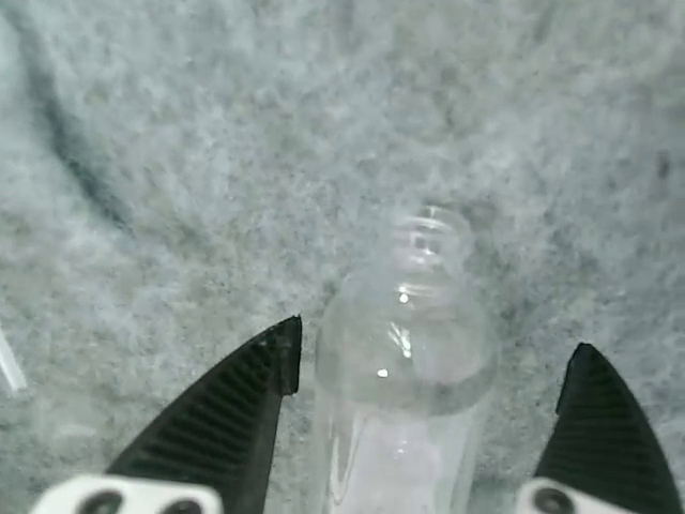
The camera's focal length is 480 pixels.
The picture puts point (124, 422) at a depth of 15.9 cm.
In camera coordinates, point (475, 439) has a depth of 15.9 cm.
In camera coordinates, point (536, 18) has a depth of 10.9 cm.
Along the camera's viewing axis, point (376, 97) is 11.7 cm out.
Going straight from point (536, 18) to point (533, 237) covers 5.4 cm.
